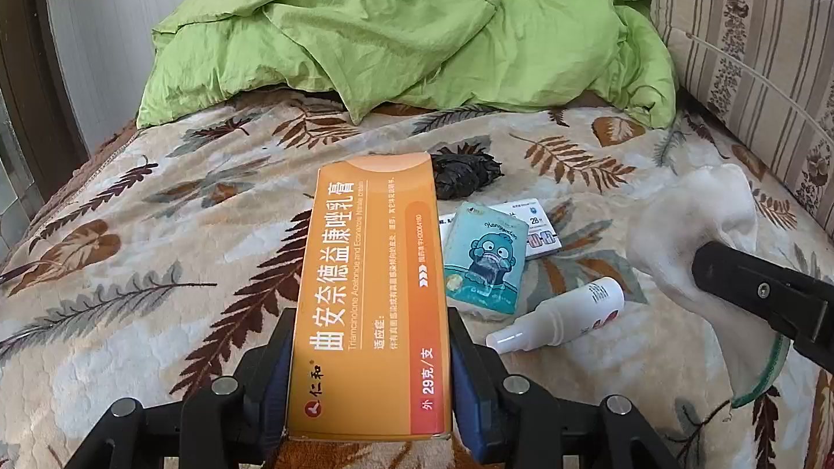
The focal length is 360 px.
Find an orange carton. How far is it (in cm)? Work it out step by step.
Pixel: (375, 297)
Endpoints: (298, 299), (444, 295)
Size in the image = √((444 − 298)² + (299 − 295)²) = 146 px
Physical size ≈ 4.4 cm
Distance = focal length × physical size ÷ size in the image = 360 × 4.4 ÷ 146 = 10.8 cm
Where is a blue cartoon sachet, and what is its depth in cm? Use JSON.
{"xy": [482, 268], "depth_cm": 21.7}
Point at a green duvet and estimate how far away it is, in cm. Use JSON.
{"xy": [401, 31], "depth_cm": 48.2}
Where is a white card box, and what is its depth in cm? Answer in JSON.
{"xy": [540, 230], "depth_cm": 26.2}
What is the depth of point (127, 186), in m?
0.415
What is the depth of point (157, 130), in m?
0.559
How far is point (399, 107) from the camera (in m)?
0.540
